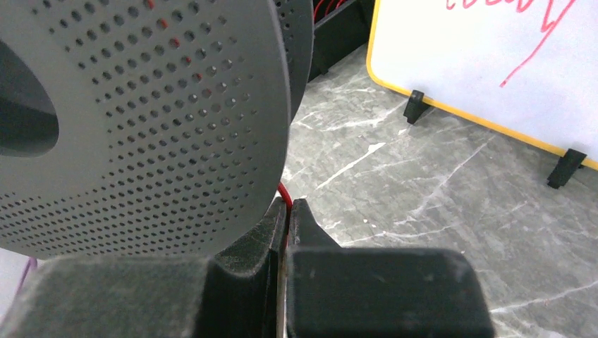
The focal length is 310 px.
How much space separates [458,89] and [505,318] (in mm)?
216

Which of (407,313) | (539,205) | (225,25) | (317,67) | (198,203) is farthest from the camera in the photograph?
(317,67)

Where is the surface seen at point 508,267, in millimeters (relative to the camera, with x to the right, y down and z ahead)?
(177, 88, 264)

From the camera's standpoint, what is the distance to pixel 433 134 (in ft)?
1.143

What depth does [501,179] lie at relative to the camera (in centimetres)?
29.8

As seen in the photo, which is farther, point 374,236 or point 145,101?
point 374,236

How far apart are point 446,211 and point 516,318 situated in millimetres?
103

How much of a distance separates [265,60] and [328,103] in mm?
367

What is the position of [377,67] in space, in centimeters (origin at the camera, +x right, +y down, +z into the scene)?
(9.0, -12.4, 37.7)

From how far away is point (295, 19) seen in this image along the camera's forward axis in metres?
0.133

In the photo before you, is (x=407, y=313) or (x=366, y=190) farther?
(x=366, y=190)

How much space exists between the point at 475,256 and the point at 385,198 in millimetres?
101

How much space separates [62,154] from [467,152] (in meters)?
0.338

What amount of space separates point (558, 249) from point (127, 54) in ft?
1.084

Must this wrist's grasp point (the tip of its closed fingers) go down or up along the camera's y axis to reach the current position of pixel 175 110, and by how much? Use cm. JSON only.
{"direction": "up", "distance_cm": 3.5}

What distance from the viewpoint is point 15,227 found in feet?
0.443

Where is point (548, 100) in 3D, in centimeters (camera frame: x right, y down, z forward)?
(20.9, -5.8, 25.9)

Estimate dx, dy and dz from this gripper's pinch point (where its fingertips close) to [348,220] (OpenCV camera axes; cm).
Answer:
(5.4, 4.1, 19.3)

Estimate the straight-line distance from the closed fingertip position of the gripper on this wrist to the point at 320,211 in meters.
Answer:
0.216

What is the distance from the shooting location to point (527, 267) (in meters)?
0.258

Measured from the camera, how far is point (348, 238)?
0.333m

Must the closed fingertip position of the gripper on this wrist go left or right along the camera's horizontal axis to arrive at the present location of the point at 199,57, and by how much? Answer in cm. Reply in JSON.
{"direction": "left", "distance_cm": 2.1}

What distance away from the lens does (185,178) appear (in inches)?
4.10

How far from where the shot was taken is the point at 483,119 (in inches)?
12.03

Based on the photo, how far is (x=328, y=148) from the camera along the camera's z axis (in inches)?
15.63

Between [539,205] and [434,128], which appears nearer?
[539,205]

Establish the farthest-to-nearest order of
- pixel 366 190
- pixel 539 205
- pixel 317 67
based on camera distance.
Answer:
pixel 317 67
pixel 366 190
pixel 539 205
